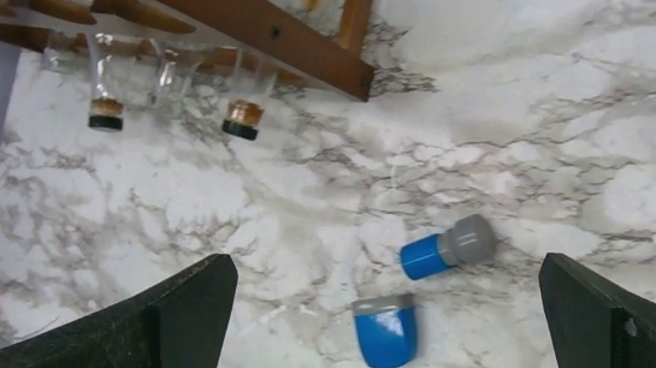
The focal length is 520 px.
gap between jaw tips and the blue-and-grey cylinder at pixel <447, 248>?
From the fingertips, the distance to the blue-and-grey cylinder at pixel <447, 248> comes to 21.4 cm.
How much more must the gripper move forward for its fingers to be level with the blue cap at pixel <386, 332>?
The approach depth from the fingertips to the blue cap at pixel <386, 332> is about 8.9 cm.
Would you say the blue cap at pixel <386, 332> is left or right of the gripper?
Relative to the gripper, the blue cap at pixel <386, 332> is on the left.
